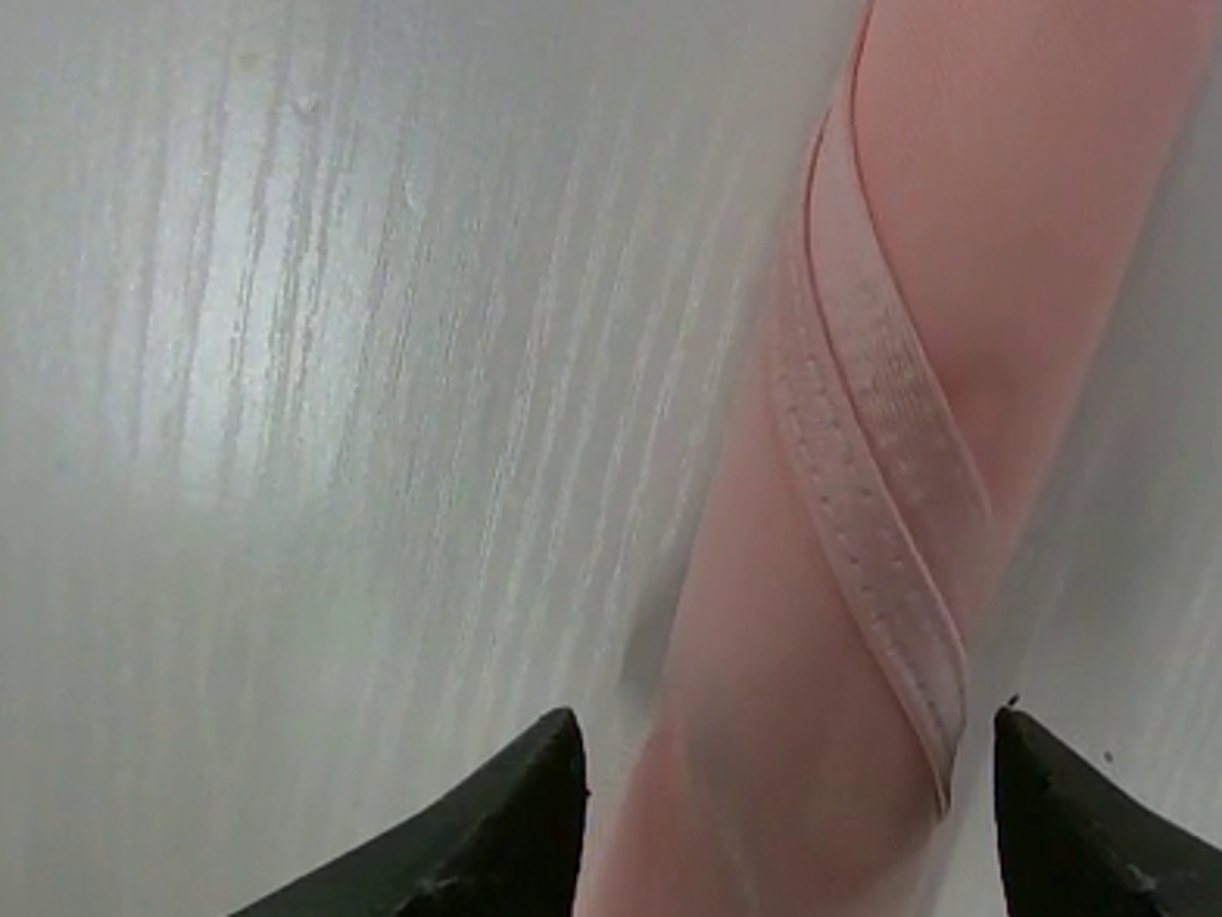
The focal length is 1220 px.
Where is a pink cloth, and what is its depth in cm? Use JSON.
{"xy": [1011, 101], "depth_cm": 11.8}
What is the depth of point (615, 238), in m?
0.14
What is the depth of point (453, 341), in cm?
14.4
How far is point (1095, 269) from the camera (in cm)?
12.7
